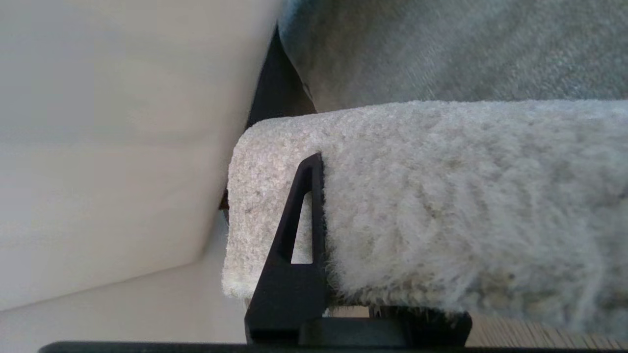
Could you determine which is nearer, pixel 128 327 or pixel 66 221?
pixel 66 221

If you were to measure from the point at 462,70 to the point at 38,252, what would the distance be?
484 mm

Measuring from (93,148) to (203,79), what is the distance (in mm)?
106

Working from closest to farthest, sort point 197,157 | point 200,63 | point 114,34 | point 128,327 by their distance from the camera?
point 114,34, point 200,63, point 197,157, point 128,327

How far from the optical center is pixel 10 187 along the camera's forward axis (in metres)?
0.24

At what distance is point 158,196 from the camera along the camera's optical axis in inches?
13.75

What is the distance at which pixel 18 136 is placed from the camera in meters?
0.20

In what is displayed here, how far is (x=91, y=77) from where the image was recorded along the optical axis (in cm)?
18.6

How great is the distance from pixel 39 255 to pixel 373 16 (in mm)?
473

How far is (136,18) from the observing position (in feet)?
0.54

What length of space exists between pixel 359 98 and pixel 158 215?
11.45 inches

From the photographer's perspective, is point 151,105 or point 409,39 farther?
point 409,39

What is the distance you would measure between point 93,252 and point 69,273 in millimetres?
91

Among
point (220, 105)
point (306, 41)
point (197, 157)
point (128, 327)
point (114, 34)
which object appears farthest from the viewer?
point (128, 327)

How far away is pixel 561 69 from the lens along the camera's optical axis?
0.585 ft

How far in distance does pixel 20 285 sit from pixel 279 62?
50.4 centimetres

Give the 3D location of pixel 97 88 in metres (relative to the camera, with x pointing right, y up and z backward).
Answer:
(-0.137, 0.056, -0.194)

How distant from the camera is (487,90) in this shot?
22.1cm

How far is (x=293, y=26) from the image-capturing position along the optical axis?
18.28 inches

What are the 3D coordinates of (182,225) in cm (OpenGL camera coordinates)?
(-19.7, -7.1, -45.8)

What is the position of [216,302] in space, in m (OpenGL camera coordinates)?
(-0.214, -0.266, -0.664)

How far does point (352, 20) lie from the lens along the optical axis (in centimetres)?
35.6

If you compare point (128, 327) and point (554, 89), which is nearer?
point (554, 89)
